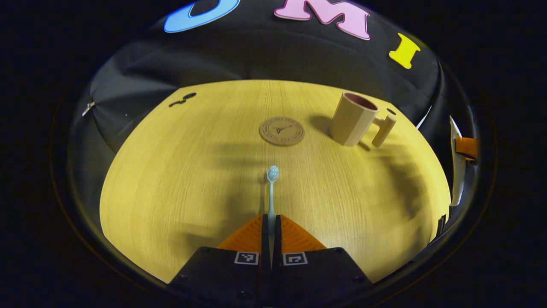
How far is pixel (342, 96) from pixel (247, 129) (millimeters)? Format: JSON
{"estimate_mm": 204}
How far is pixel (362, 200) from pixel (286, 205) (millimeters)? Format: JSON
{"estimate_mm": 130}
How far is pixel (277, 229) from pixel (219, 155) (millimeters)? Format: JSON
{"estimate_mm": 176}
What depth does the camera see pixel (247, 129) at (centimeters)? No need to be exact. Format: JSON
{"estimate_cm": 28}
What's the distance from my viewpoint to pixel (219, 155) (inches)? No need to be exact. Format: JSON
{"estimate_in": 9}
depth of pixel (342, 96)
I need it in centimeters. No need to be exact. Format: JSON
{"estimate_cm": 20}
